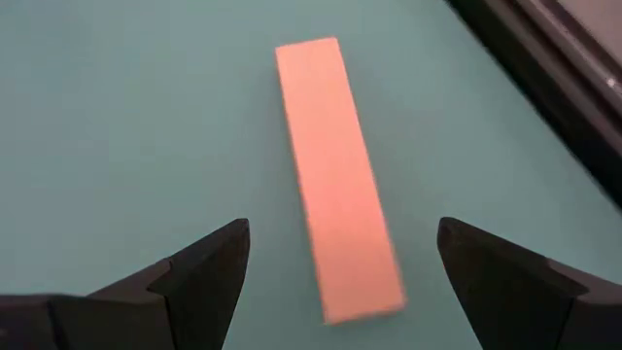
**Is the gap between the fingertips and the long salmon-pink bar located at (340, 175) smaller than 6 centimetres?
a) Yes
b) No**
a) Yes

